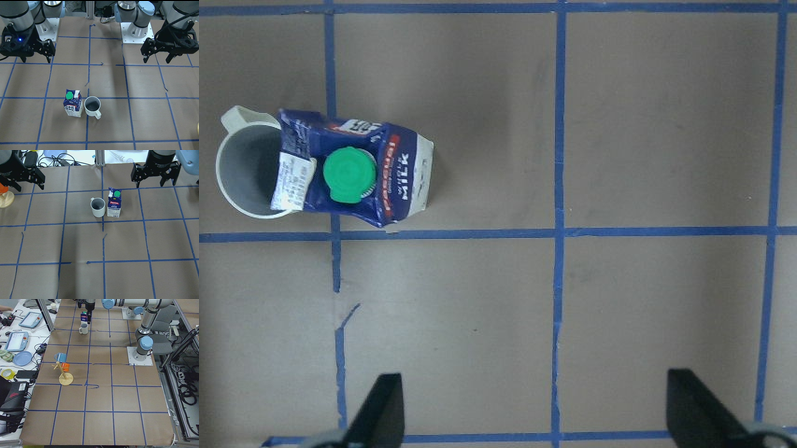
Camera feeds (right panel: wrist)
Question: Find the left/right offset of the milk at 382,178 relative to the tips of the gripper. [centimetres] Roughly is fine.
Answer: left 10

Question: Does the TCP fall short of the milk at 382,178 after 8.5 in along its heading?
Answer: nope

